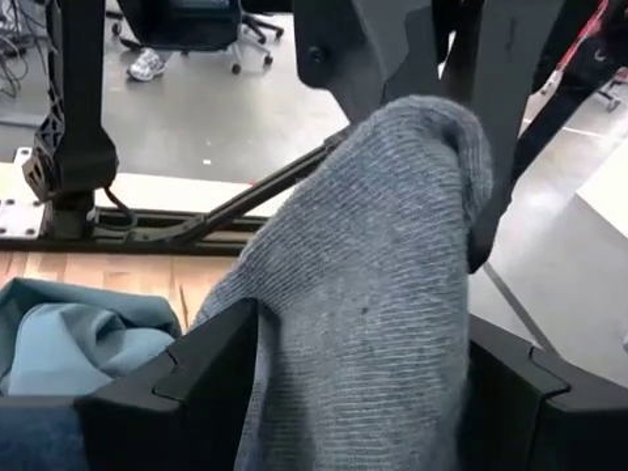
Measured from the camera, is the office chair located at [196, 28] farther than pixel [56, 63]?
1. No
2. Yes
1
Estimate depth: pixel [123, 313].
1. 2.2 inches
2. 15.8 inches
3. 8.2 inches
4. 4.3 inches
2
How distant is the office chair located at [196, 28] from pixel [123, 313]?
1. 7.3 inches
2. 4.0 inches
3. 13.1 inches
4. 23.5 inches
3
